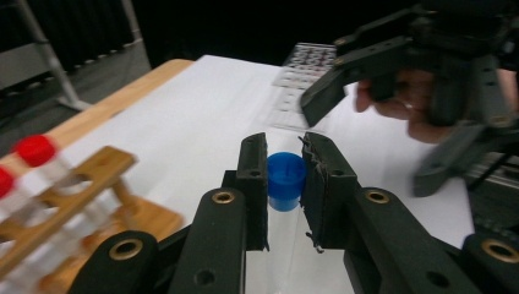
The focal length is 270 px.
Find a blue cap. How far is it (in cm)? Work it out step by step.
Position in the image: (287, 168)
Edges: (285, 152), (288, 209)
Size in the image = sqrt((288 - 285)^2 + (209 - 152)^2) = 57 px
Actual size: about 2.1 cm
Distance = focal length * actual size / size in the image = 270 * 2.1 / 57 = 9.9 cm
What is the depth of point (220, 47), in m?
1.246
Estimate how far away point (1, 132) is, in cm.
144.3
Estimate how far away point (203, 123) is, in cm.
41.4
